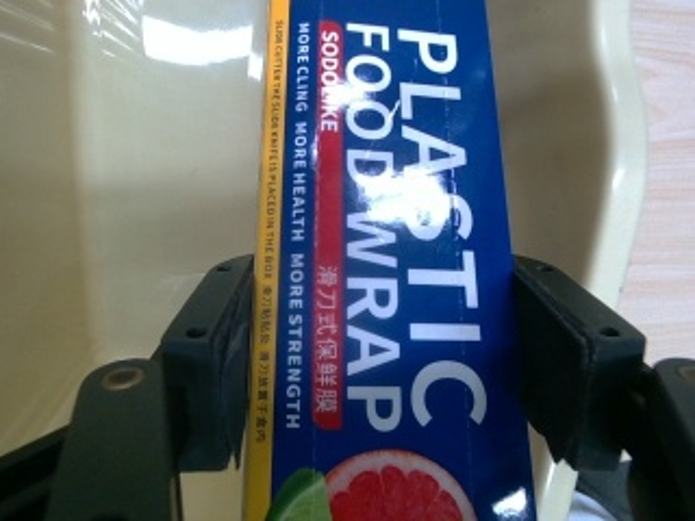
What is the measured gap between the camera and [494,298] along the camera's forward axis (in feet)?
0.296

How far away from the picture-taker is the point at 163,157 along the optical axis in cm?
21.4

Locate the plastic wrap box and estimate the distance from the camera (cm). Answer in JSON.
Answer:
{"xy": [394, 270], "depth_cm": 8.8}

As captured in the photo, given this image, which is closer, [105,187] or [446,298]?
[446,298]

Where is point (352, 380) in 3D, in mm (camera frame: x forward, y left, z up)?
(83, -1, -21)

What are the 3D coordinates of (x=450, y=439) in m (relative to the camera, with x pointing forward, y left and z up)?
(0.082, -0.018, -0.031)

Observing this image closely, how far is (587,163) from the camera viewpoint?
3.97 inches

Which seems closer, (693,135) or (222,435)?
(222,435)

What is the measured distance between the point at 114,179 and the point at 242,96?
0.070 meters

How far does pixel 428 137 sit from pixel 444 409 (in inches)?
2.02

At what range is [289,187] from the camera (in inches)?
3.46

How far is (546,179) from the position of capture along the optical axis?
9.9 cm

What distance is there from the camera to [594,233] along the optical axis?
0.324 feet

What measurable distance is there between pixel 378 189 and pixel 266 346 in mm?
36

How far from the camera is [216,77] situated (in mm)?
209

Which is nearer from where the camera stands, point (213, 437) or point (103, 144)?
point (213, 437)

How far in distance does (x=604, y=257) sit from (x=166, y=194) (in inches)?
7.34

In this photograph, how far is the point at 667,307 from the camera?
0.308 m
